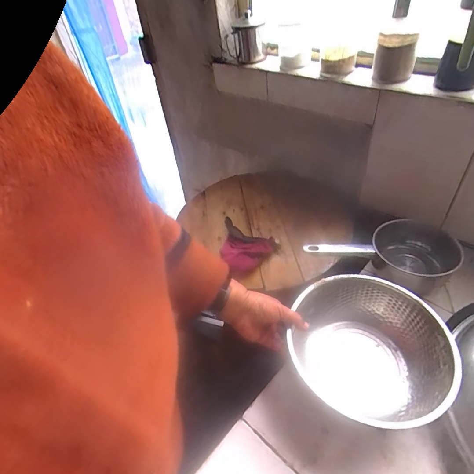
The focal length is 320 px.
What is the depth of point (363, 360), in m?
0.478
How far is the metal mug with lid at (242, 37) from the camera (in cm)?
83.5
